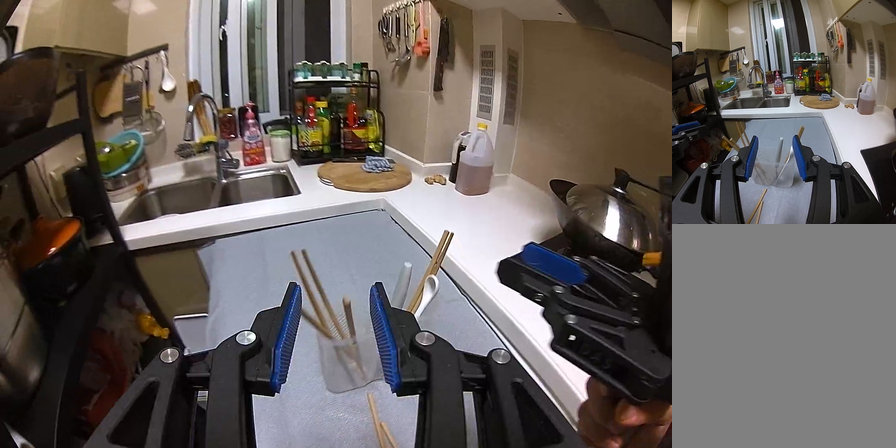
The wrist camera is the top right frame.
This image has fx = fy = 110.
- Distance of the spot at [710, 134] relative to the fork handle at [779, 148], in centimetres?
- 89.4 centimetres
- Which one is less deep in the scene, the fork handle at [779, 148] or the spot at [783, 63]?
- The fork handle at [779, 148]
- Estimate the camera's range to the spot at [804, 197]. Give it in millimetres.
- 249 millimetres
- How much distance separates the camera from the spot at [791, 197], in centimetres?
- 25.5 centimetres
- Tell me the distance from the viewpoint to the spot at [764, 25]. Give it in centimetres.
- 103.3 centimetres
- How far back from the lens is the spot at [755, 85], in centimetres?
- 106.8 centimetres
